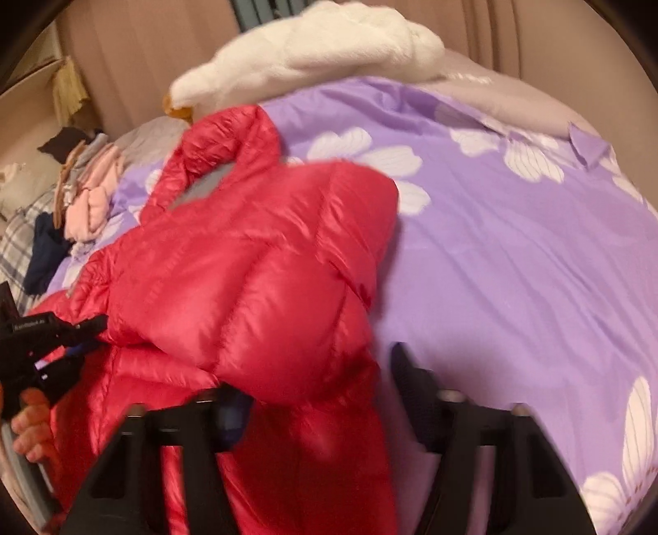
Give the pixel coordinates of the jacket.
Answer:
[246,268]

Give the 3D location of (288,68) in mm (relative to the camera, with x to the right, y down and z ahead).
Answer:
(-64, -356, 307)

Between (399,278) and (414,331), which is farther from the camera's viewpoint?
(399,278)

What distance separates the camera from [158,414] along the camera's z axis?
6.4 centimetres

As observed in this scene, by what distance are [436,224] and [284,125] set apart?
10.97 inches

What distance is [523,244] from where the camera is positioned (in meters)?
0.158

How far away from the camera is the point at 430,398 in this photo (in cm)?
7.3

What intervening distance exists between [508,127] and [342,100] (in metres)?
0.249

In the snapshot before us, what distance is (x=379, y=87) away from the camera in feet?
0.913

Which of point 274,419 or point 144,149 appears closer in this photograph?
point 274,419

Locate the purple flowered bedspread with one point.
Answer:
(513, 268)

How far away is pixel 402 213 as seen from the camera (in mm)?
205

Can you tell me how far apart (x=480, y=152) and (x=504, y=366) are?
268 millimetres

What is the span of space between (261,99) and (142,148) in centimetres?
61.1

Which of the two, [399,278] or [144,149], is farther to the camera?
[144,149]

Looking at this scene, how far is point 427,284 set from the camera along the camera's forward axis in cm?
15.8

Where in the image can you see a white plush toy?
(329,41)

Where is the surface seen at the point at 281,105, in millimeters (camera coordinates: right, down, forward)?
(-71, -276, 320)

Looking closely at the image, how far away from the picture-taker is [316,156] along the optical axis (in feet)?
1.028

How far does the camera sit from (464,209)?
19.4 cm
